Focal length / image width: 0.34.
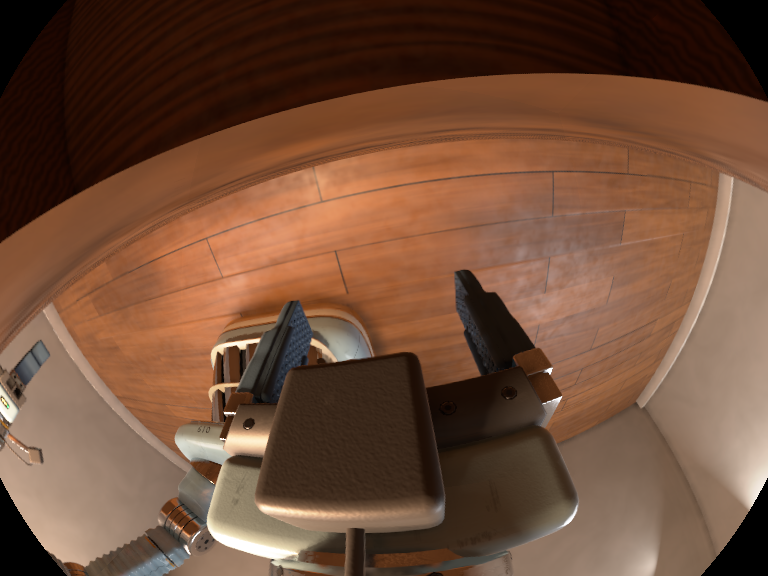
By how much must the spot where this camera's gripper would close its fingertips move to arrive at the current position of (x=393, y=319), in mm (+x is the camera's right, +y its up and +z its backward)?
(29, -75, -538)

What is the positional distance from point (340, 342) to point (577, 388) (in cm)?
121.4

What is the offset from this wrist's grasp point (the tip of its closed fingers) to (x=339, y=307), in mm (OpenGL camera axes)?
(-107, -38, -471)

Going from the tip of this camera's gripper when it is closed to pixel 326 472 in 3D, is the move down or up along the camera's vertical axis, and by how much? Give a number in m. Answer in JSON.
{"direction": "down", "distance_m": 0.019}

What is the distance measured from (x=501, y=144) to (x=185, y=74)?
738mm

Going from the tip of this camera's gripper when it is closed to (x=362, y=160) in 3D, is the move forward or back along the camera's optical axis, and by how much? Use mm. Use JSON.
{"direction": "forward", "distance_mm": 336}

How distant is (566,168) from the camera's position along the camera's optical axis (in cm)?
49.4

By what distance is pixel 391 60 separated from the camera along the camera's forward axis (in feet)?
1.15

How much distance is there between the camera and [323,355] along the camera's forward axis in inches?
20.80

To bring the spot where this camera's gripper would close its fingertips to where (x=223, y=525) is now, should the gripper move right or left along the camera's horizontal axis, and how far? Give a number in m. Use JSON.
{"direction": "left", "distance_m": 0.037}

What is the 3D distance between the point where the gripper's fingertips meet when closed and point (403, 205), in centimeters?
43.5

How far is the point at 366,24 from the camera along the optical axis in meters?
0.30

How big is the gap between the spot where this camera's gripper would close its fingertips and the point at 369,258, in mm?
456

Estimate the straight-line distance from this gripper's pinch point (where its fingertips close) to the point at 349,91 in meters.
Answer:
0.44

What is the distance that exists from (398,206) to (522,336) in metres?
0.50

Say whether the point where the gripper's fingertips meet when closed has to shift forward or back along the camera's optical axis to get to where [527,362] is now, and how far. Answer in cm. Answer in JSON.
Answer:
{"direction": "back", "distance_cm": 8.0}

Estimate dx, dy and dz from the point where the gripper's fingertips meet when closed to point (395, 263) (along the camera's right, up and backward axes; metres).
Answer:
(0.031, 0.069, -0.457)

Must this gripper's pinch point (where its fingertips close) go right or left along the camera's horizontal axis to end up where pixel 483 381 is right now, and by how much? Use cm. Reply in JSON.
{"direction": "right", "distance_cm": 3.2}

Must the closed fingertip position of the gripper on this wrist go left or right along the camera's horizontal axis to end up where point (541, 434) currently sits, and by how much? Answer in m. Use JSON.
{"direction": "right", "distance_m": 0.041}

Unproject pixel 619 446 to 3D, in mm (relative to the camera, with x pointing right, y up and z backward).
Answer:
(1753, -1180, -1076)
